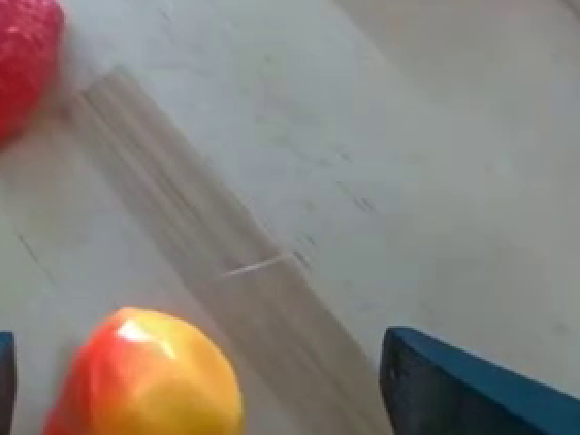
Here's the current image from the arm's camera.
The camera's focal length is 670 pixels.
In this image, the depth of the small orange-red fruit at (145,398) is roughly 0.10 m.
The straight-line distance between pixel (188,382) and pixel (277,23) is 0.08 m.
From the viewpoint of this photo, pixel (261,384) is 0.13 m away.
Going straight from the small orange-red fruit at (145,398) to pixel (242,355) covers 0.03 m.
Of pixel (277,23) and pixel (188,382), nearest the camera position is pixel (188,382).
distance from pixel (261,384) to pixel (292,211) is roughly 0.03 m
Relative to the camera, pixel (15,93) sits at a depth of 0.12 m.
